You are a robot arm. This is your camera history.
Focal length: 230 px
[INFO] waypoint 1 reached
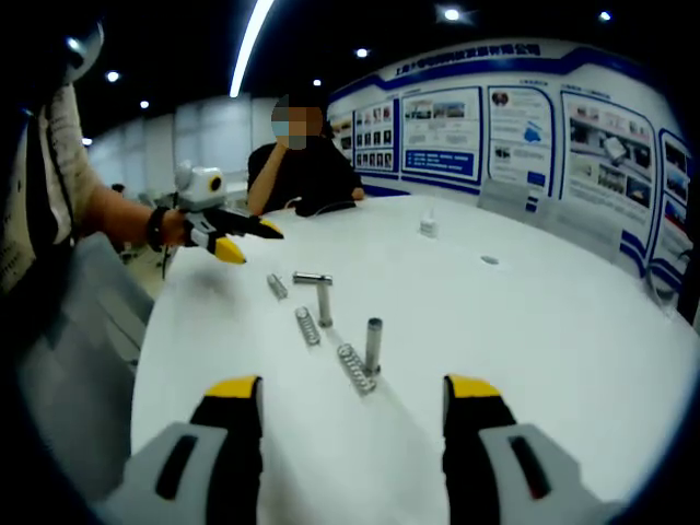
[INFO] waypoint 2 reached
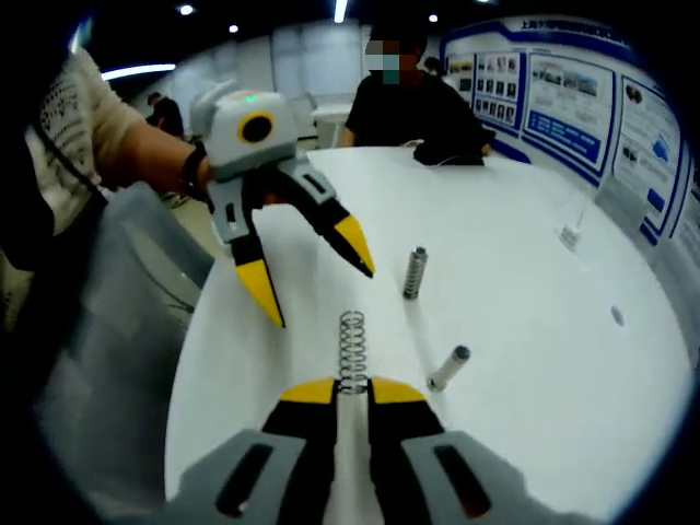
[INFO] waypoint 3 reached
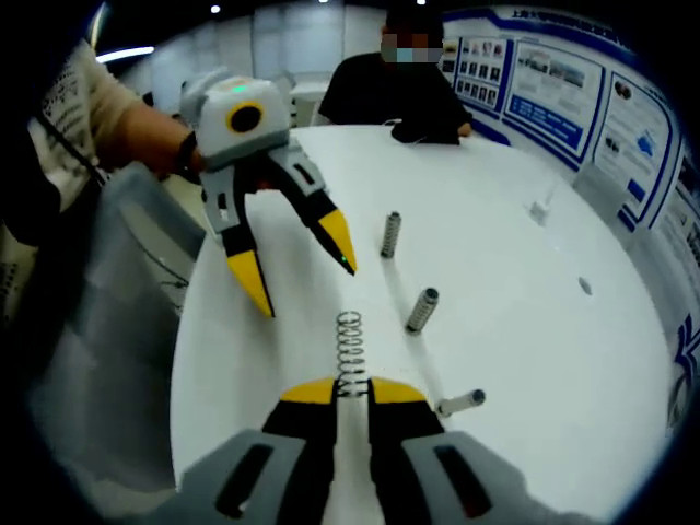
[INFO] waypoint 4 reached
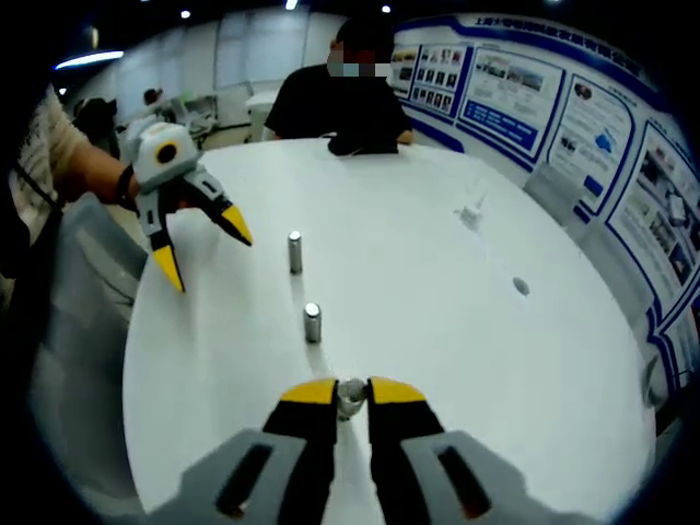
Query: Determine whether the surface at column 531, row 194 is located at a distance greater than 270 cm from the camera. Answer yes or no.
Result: no
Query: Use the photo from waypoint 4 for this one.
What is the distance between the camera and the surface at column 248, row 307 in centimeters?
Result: 23.5
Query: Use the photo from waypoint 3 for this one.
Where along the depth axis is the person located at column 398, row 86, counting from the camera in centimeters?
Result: 57.4
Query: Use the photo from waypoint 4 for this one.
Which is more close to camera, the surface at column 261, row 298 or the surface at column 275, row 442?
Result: surface at column 275, row 442
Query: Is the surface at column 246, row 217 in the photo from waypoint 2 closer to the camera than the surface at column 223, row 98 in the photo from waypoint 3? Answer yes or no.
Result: no
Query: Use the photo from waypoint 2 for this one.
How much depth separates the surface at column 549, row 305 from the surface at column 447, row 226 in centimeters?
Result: 11.3
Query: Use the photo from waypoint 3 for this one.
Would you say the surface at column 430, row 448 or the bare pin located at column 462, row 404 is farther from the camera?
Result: bare pin located at column 462, row 404
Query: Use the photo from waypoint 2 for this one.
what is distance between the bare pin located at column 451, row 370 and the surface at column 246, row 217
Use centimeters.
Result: 18.1
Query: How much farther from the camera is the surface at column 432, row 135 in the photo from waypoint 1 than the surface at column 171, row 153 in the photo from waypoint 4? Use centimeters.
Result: 197.4
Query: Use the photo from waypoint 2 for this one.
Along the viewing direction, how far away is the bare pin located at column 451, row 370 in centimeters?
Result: 12.9
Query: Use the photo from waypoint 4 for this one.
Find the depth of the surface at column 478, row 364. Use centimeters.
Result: 22.2
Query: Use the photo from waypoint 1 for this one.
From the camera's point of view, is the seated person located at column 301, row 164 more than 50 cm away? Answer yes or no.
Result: yes
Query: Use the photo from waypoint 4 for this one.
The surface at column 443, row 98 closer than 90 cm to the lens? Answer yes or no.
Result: no
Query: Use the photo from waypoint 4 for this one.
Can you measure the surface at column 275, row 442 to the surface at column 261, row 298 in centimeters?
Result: 21.3
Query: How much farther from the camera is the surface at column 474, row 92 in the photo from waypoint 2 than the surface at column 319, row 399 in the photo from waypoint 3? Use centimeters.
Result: 217.1
